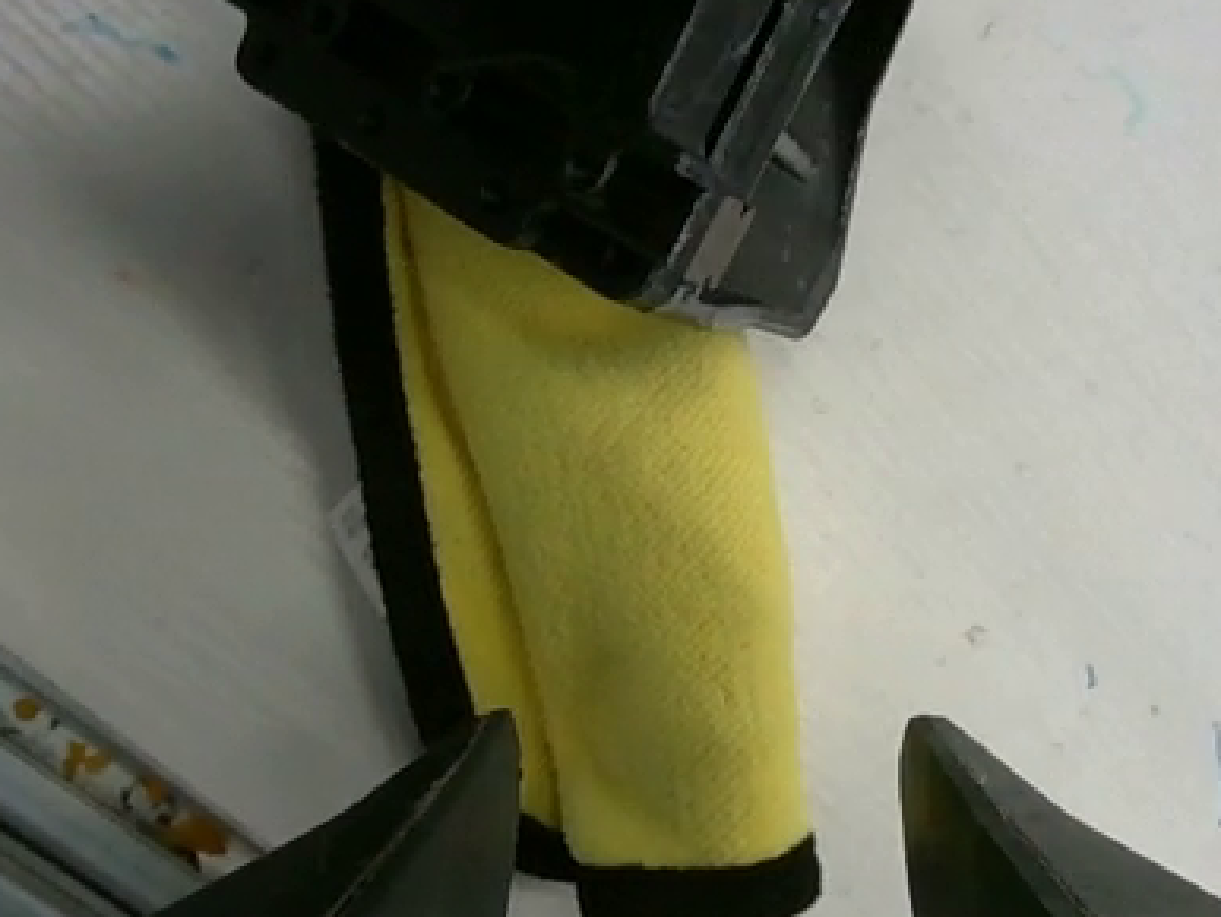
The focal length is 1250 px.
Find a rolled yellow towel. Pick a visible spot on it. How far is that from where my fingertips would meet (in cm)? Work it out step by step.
Where the fingertips would meet: at (706, 748), depth ~ 14.9 cm
Rolled yellow towel: at (615, 580), depth ~ 19.0 cm
Ahead = object depth - fingertip depth = 19.0 - 14.9 = 4.1 cm
Right of the fingertips ~ -1.4 cm
Down from the fingertips ~ -2.1 cm
Distance = sqrt(ahead**2 + right**2 + down**2) = sqrt(4.1**2 + (-1.4)**2 + (-2.1)**2) = 4.8 cm
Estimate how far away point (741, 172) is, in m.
0.131
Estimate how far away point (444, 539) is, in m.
0.198
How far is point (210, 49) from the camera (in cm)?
19.5
